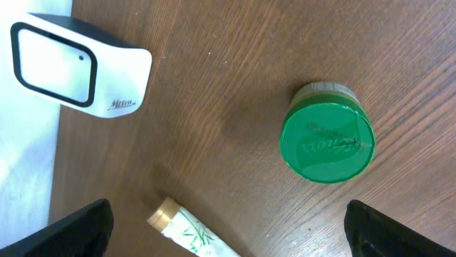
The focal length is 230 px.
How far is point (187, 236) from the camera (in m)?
0.325
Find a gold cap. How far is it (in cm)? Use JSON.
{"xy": [159, 220], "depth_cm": 32.6}
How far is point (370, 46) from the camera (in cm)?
20.6
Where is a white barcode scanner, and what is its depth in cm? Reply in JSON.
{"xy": [75, 66], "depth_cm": 24.4}
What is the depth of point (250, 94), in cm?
26.1
